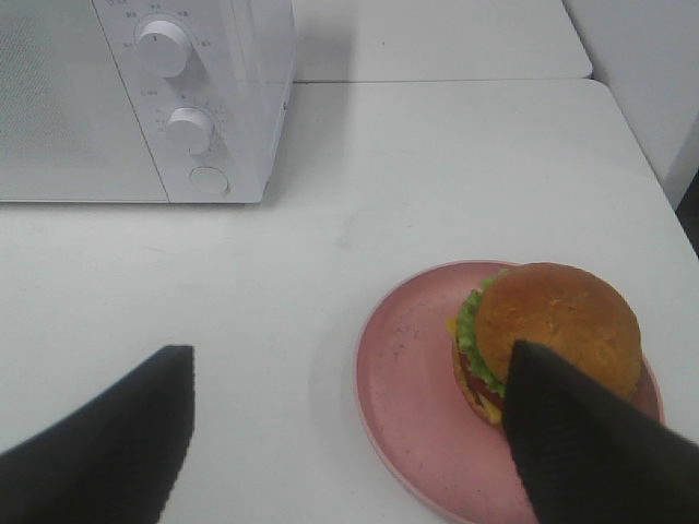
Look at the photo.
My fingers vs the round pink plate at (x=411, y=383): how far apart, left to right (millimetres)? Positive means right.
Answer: +52
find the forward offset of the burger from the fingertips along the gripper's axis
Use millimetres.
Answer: 182
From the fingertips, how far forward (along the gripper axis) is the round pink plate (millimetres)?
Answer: 245
